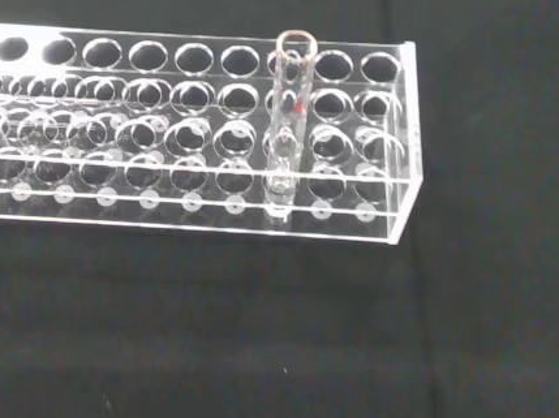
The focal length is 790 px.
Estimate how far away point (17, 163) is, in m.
0.436
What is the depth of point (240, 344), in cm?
40.2
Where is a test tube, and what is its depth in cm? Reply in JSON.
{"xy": [296, 47], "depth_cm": 33.1}
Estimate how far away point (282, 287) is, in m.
0.418
